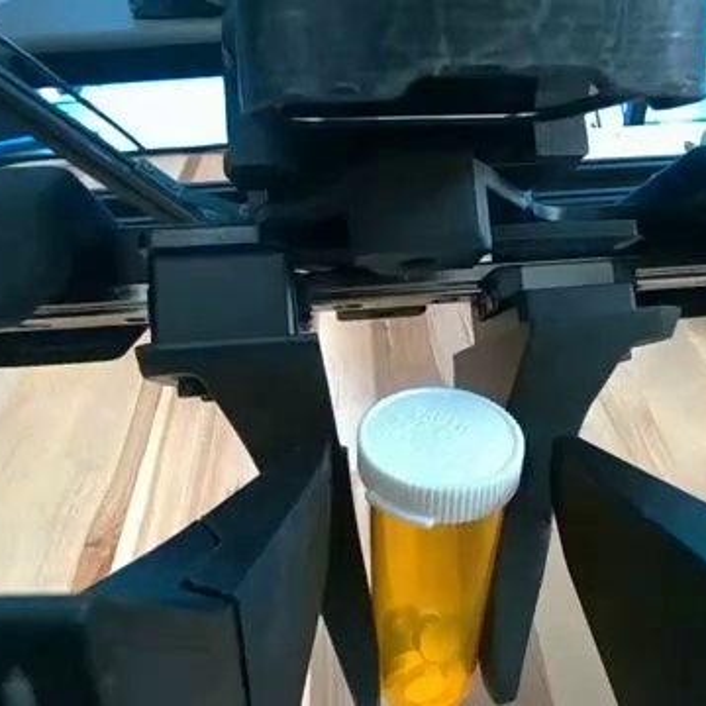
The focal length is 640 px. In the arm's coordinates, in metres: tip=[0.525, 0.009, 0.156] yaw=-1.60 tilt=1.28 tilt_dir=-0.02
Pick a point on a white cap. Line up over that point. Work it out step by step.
White cap: pixel (440, 452)
Going straight down, the gripper lands at: (452, 461)
Offset right in the picture ~ -0.003 m
Offset up in the picture ~ -0.007 m
Picture right, in the arm's axes = (cos(yaw), sin(yaw)) = (cos(-1.60), sin(-1.60)) = (-0.029, -1.000)
Picture up, in the arm's axes = (-sin(yaw), cos(yaw)) = (1.000, -0.029)
Move = offset right * picture right + offset up * picture up = -0.003 * (-0.029, -1.000) + (-0.007) * (1.000, -0.029) = (-0.007, 0.003) m
New position = tip + move = (0.525, 0.009) + (-0.007, 0.003) = (0.518, 0.012) m
Length of the move = sqrt((-0.007)**2 + 0.003**2) = 0.008 m
Lined up before the move (within 0.02 m)? 0.008 < 0.02, so yes
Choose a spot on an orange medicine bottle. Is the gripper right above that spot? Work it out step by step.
Orange medicine bottle: pixel (428, 591)
Going straight down, the gripper lands at: (452, 461)
Offset right in the picture ~ -0.006 m
Offset up in the picture ~ -0.017 m
Picture right, in the arm's axes = (cos(yaw), sin(yaw)) = (cos(-1.60), sin(-1.60)) = (-0.029, -1.000)
Picture up, in the arm's axes = (-sin(yaw), cos(yaw)) = (1.000, -0.029)
Move = offset right * picture right + offset up * picture up = -0.006 * (-0.029, -1.000) + (-0.017) * (1.000, -0.029) = (-0.017, 0.006) m
New position = tip + move = (0.525, 0.009) + (-0.017, 0.006) = (0.508, 0.015) m
Length of the move = sqrt((-0.017)**2 + 0.006**2) = 0.018 m
Lined up (within 0.02 m)? 0.018 < 0.02, so yes
